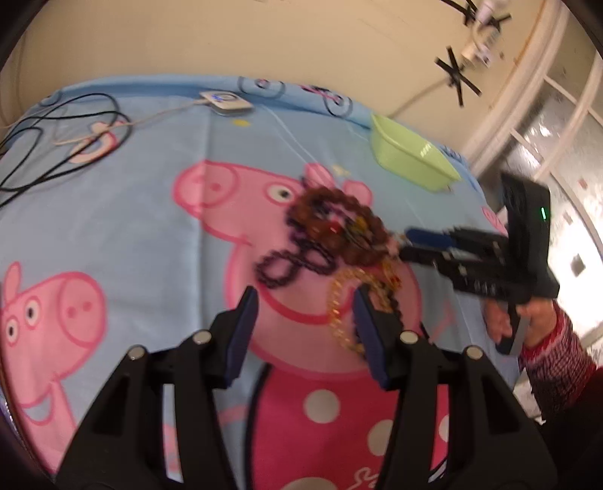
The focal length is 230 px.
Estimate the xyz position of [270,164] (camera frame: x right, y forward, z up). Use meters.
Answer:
(-0.038, 0.250, 0.085)

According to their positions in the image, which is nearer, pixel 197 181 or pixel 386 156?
pixel 197 181

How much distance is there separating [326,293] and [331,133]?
29.5cm

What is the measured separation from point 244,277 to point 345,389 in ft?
0.340

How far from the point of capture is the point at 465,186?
51.5 centimetres

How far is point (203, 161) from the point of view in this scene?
0.708 feet

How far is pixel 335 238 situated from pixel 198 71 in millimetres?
385

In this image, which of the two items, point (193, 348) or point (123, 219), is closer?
point (193, 348)

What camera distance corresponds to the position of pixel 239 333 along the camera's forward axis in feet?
0.273

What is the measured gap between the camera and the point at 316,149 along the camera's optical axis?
0.310 m

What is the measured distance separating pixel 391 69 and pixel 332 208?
0.413 meters

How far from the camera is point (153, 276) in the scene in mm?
130

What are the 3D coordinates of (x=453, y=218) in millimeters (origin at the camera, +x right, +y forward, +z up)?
(259, 344, 37)

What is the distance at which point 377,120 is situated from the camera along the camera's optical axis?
42.3 cm

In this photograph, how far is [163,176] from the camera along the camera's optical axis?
186mm

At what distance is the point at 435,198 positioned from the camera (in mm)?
363

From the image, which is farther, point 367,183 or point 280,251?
point 367,183

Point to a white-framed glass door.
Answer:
(547, 124)
